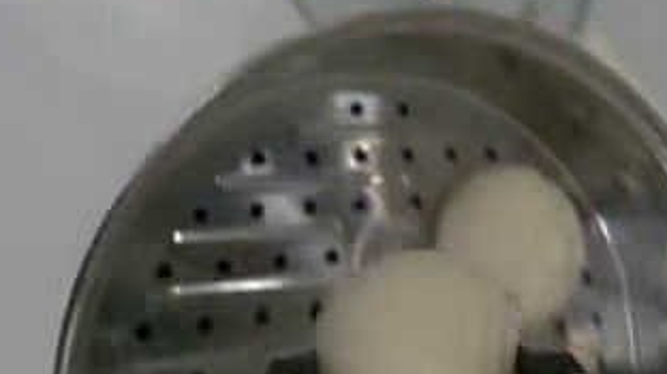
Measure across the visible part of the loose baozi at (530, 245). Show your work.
Real span ≈ 7.0 cm
Edge pixels: (464, 186), (575, 286)
Span in pixels = √((575 - 464)² + (286 - 186)²) = 149 px
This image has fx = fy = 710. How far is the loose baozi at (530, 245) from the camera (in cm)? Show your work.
Distance = focal length × real span / span in pixels = 710 × 7.0 / 149 = 33.4 cm
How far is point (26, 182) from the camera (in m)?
0.410
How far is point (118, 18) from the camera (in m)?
0.443
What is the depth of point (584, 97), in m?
0.328
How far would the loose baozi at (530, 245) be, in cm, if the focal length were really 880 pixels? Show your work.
Distance = focal length × real span / span in pixels = 880 × 7.0 / 149 = 41.3 cm
